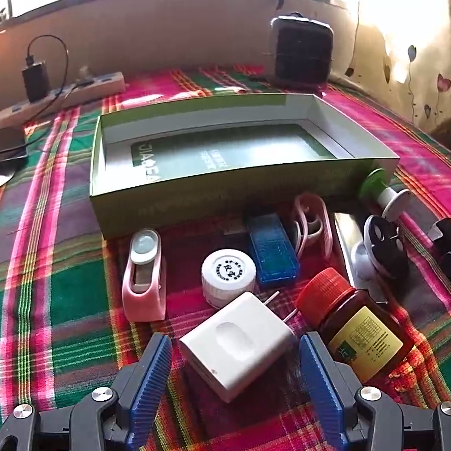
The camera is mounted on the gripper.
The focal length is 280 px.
I'd like to know the width of the white cap near x=228, y=270. Answer in a sentence.
Answer:
The true width of the white cap near x=228, y=270 is 2.8 cm.
Check the length of the red cap near x=325, y=292. Answer in a sentence.
Answer:
Along its longest axis, the red cap near x=325, y=292 measures 2.6 cm.
Distance of the red cap near x=325, y=292 from the lens? Answer in a sentence.
Answer:
The red cap near x=325, y=292 appears at a camera distance of 12.4 cm.
Which sits in front relative to the camera, the pink clip near x=310, y=215 or the white cap near x=228, y=270? Answer in a sentence.
Answer:
Depth-wise, of the pink clip near x=310, y=215 and the white cap near x=228, y=270, the nearer is the white cap.
